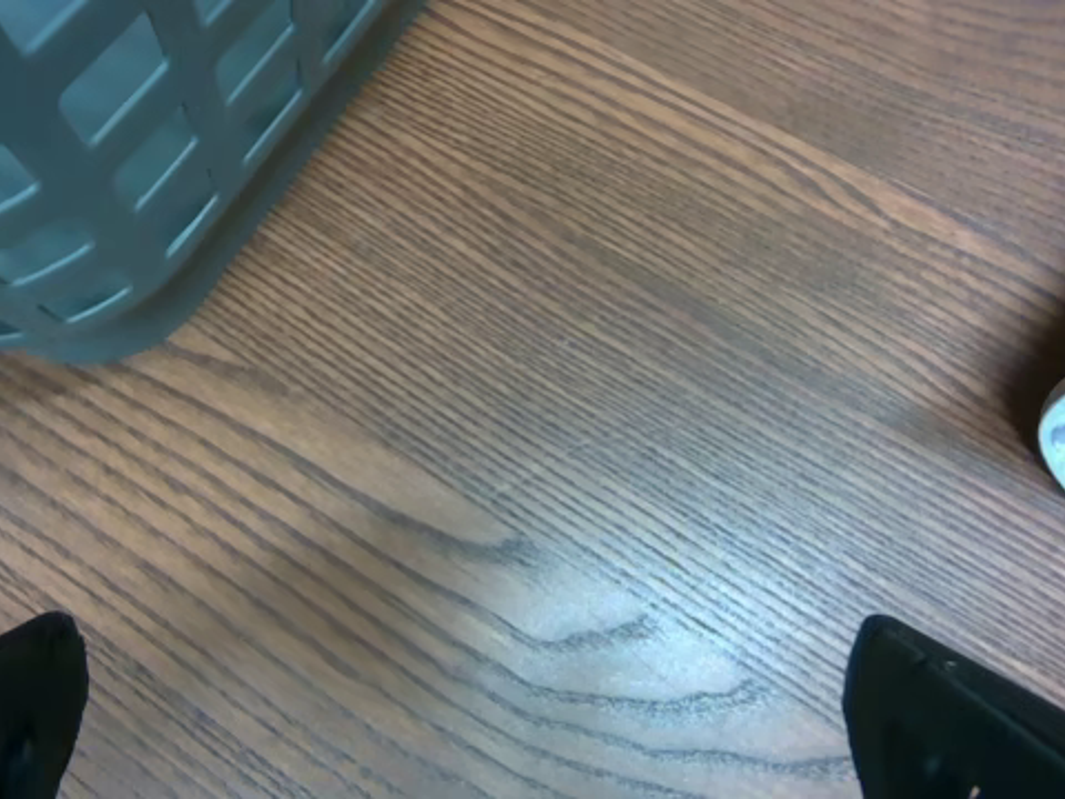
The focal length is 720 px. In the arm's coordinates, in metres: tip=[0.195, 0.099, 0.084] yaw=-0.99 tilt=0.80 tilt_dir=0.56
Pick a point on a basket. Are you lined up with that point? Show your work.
Basket: at (5, 147)
Where the gripper would land, going straight down: (443, 658)
Gap right in the picture ≈ -0.070 m
Gap up in the picture ≈ 0.075 m
Picture right, in the arm's axes = (cos(yaw), sin(yaw)) = (cos(-0.99), sin(-0.99)) = (0.549, -0.836)
Picture up, in the arm's axes = (-sin(yaw), cos(yaw)) = (0.836, 0.549)
Move = gap right * picture right + gap up * picture up = -0.070 * (0.549, -0.836) + 0.075 * (0.836, 0.549) = (0.024, 0.100) m
New position = tip + move = (0.195, 0.099) + (0.024, 0.100) = (0.219, 0.199) m
Distance to move = sqrt(0.024^2 + 0.100^2) = 0.103 m
Lined up (within 0.02 m)? 0.103 >= 0.02, so no
